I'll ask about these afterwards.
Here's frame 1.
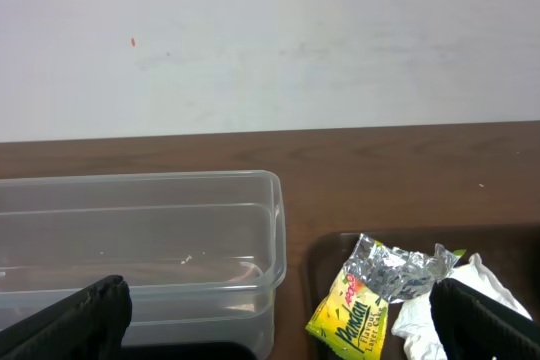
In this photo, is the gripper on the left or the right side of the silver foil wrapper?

Left

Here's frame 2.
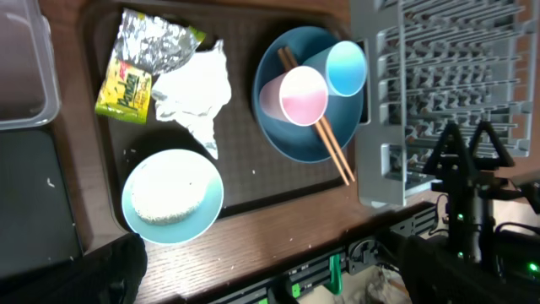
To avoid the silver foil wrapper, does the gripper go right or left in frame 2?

Right

